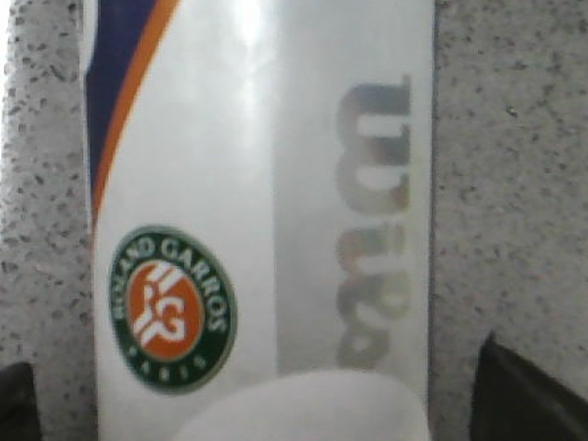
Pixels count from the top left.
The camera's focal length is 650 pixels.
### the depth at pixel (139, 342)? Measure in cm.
12cm

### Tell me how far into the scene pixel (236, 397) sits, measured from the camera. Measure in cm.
11cm

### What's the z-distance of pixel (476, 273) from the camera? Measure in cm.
20cm

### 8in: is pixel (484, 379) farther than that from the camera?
no

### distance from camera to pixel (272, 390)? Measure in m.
0.11m

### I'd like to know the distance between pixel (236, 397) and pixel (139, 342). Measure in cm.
2cm

